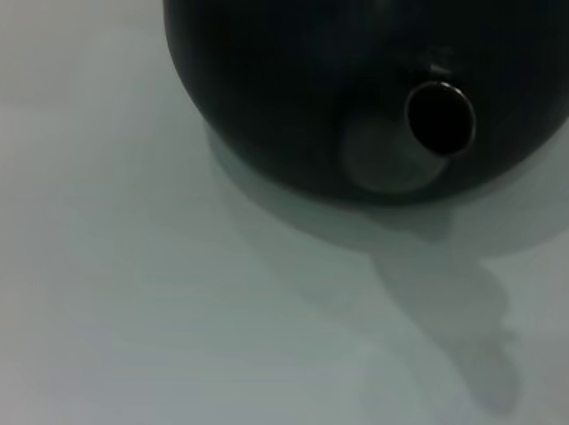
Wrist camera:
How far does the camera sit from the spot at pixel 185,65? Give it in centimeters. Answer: Roughly 25.0 centimeters from the viewpoint.
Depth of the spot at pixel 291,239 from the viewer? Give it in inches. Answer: It's about 10.5 inches away.
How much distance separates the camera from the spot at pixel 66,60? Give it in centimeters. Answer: About 32.1 centimeters from the camera.
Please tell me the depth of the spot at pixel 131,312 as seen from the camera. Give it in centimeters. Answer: Somewhere near 24.7 centimeters.
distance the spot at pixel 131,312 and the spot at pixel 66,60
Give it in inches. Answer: My estimate is 4.6 inches.
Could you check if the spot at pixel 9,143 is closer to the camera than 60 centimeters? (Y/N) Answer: Y
